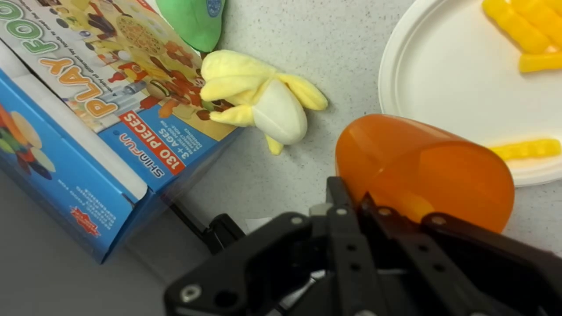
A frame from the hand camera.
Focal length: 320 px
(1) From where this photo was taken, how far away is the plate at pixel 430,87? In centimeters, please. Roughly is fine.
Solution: 28 cm
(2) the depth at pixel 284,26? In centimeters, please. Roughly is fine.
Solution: 31 cm
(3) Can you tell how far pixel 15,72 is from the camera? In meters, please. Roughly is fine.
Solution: 0.25 m
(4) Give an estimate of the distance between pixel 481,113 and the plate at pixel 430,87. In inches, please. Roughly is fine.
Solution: 2 in
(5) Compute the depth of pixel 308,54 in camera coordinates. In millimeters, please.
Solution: 315 mm
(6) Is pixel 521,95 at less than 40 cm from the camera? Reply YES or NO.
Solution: YES
